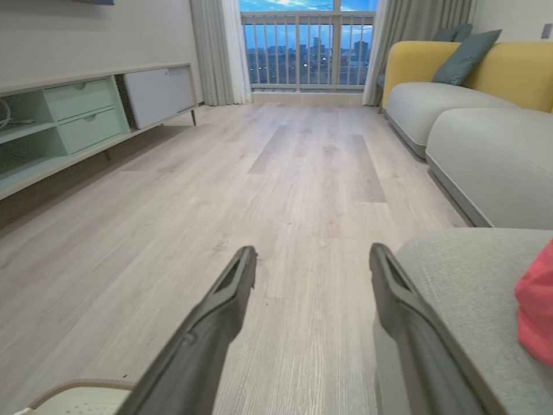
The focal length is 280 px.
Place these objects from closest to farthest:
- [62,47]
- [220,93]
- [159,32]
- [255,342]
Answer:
[255,342] < [62,47] < [159,32] < [220,93]

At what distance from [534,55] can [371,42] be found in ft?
8.161

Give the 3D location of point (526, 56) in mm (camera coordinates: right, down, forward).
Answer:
(1498, -912, 1524)

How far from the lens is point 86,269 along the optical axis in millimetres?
1014

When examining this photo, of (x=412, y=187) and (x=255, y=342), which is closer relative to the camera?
(x=255, y=342)

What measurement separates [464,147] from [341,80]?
3180mm

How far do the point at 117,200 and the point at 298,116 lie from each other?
2062 millimetres

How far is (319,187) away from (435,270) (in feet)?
3.638

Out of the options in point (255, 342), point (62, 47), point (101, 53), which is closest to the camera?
point (255, 342)

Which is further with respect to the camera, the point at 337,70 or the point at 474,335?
the point at 337,70

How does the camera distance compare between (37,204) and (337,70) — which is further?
(337,70)

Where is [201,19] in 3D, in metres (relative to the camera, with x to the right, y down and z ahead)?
(-0.804, -2.050, 3.202)

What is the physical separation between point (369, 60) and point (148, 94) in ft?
8.869

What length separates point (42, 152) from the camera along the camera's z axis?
148.2 centimetres

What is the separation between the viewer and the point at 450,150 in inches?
48.50

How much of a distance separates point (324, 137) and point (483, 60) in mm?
1338

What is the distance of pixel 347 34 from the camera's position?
3.650 metres

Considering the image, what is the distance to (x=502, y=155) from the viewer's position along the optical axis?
0.853m

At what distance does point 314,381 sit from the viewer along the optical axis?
614 mm

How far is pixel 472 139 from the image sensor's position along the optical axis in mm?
1061

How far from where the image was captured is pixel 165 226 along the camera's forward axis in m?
1.223

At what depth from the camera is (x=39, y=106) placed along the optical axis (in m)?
1.349

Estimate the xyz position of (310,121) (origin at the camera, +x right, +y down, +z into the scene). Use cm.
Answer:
(33.7, -84.4, 280.0)
